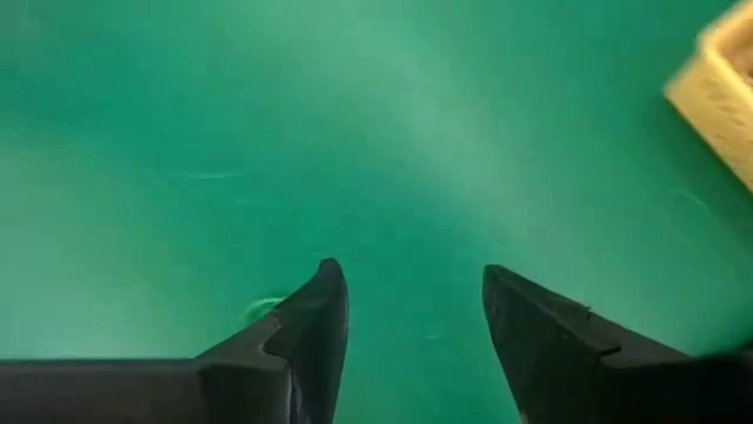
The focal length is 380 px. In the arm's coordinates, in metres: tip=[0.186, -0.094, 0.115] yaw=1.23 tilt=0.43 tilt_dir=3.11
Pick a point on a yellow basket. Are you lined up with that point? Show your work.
Yellow basket: at (710, 93)
Where the gripper would land: (427, 254)
Offset right in the picture ≈ 0.132 m
Offset up in the picture ≈ 0.077 m
Picture right, in the arm's axes = (cos(yaw), sin(yaw)) = (cos(1.23), sin(1.23)) = (0.334, 0.942)
Picture up, in the arm's axes = (-sin(yaw), cos(yaw)) = (-0.942, 0.334)
Move = offset right · picture right + offset up · picture up = 0.132 · (0.334, 0.942) + 0.077 · (-0.942, 0.334) = (-0.028, 0.150) m
Goal = tip + move = (0.186, -0.094) + (-0.028, 0.150) = (0.158, 0.056) m
Distance to move = √((-0.028)² + 0.150²) = 0.153 m
Lined up (within 0.02 m)? 0.153 ≥ 0.02, so no
